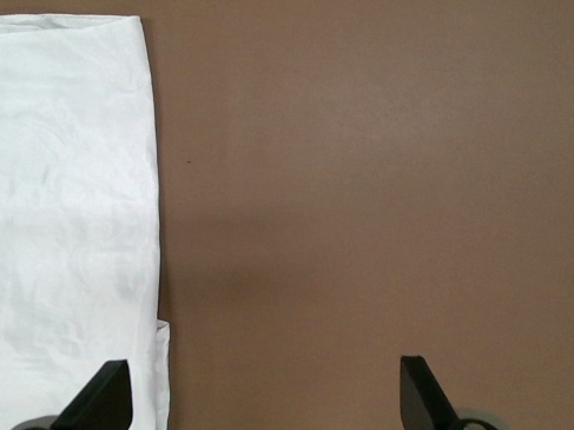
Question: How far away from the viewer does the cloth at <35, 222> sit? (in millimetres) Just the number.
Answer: 624

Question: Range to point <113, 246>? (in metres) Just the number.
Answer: 0.620

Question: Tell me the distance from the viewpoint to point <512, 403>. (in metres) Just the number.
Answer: 0.627

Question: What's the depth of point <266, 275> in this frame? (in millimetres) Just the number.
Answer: 624

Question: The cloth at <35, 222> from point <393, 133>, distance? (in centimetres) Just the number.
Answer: 49.5

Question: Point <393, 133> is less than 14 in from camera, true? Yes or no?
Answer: No.

